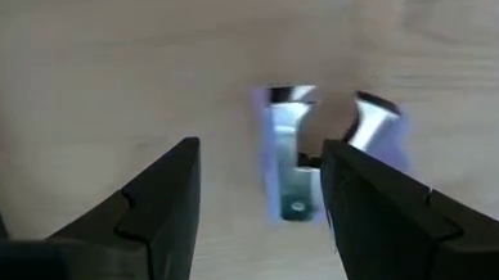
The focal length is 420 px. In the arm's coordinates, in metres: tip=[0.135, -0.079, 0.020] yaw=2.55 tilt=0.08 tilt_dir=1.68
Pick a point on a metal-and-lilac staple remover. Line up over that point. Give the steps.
Metal-and-lilac staple remover: at (291, 158)
Where the gripper would land: (244, 94)
Gap right in the image ≈ 0.015 m
Gap up in the image ≈ -0.017 m
Image right, in the arm's axes = (cos(yaw), sin(yaw)) = (cos(2.55), sin(2.55)) = (-0.830, 0.558)
Image up, in the arm's axes = (-sin(yaw), cos(yaw)) = (-0.558, -0.830)
Move = gap right × image right + gap up × image up = 0.015 × (-0.830, 0.558) + (-0.017) × (-0.558, -0.830) = (-0.003, 0.022) m
Goal = tip + move = (0.135, -0.079) + (-0.003, 0.022) = (0.132, -0.057) m
Distance to move = √((-0.003)² + 0.022²) = 0.022 m
Lined up before the move (within 0.02 m)? 0.022 ≥ 0.02, so no
